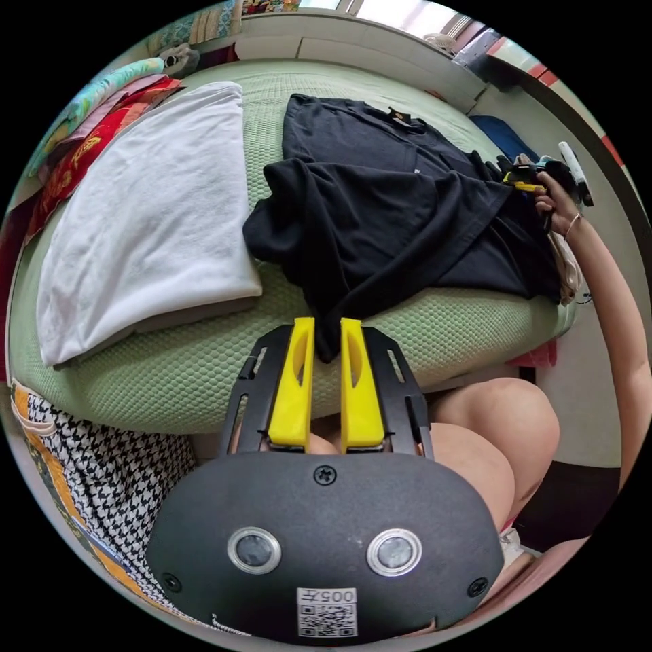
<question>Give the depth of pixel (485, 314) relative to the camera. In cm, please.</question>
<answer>about 22.4 centimetres</answer>
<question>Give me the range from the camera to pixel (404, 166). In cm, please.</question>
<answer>about 21.5 centimetres</answer>
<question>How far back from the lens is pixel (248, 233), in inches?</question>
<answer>about 5.7 inches</answer>
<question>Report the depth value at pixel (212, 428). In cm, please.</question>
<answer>about 16.9 centimetres</answer>
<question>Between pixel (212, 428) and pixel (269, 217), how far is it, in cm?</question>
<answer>about 22.2 centimetres</answer>
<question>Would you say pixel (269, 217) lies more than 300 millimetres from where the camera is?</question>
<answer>nope</answer>
